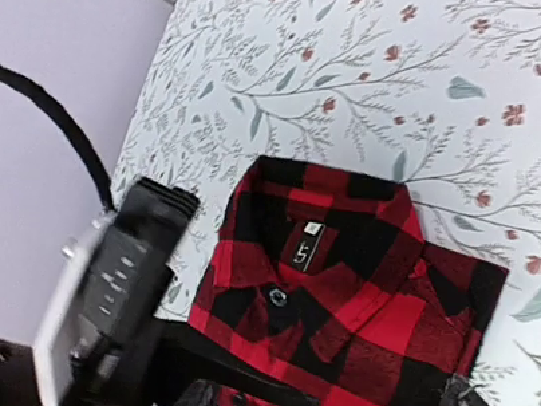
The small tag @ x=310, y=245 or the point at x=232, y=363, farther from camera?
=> the small tag @ x=310, y=245
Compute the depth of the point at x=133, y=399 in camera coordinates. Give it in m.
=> about 0.164m
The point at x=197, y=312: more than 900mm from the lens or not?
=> nope
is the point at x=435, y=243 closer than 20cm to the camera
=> nope
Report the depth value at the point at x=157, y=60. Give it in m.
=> about 0.718m
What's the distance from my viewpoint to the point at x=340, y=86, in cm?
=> about 39.2cm
